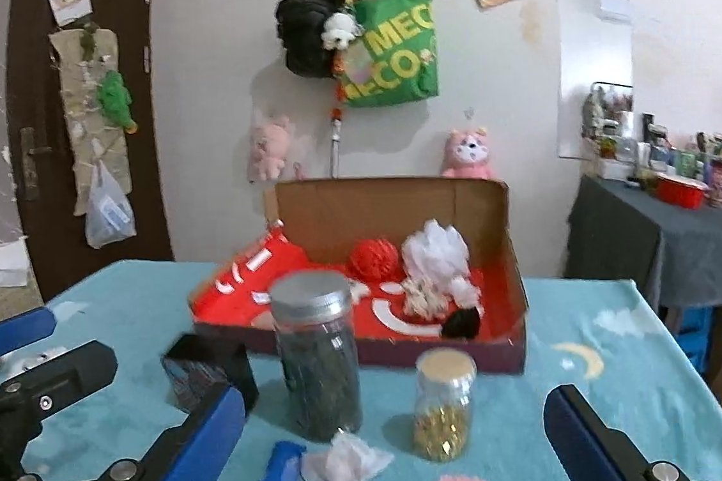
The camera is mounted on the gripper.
the grey lid est. width	53 mm.
nearer the camera, the white fluffy puff or the black soft ball	The black soft ball.
the grey lid near (311,295)–the black soft ball near (462,323) distance	200 mm.
the crumpled white tissue or the open cardboard box farther away	The open cardboard box.
the grey lid vs the red pom-pom farther	The red pom-pom.
